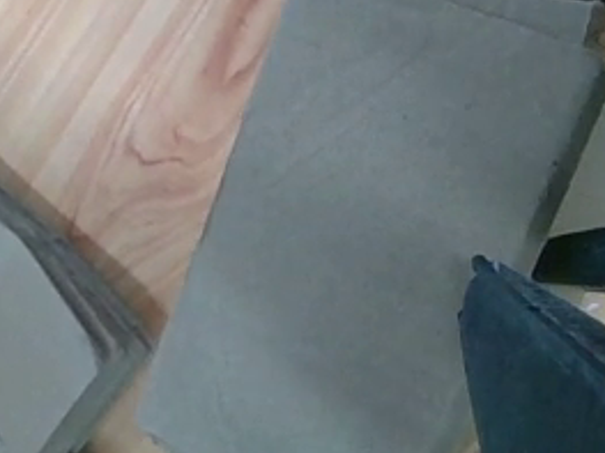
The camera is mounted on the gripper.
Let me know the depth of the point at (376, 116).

Approx. 16.5 cm.

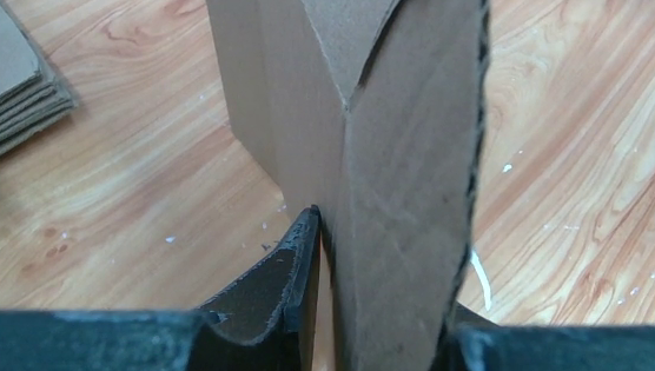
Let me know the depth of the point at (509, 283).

Approx. 26.9 cm.

